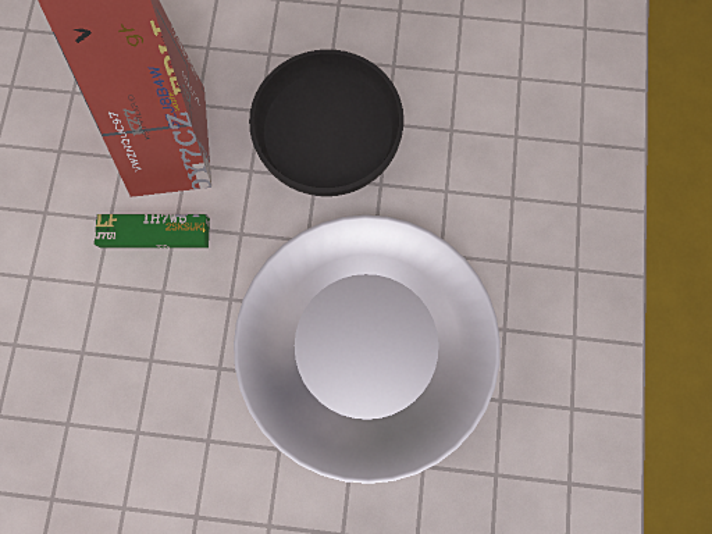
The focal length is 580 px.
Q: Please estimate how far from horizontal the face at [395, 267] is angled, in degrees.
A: 25
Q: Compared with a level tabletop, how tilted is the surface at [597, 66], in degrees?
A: 0
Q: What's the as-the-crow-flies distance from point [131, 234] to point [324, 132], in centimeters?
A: 15.8
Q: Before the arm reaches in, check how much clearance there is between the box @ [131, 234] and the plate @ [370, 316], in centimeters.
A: 4.7
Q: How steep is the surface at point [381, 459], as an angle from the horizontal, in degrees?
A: 29
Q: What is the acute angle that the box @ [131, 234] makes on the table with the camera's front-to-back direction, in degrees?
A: 88
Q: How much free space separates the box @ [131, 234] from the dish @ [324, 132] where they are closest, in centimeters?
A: 5.4
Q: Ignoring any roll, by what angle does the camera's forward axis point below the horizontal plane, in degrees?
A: 78
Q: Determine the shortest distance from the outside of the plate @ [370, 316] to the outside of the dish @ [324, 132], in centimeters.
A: 1.8
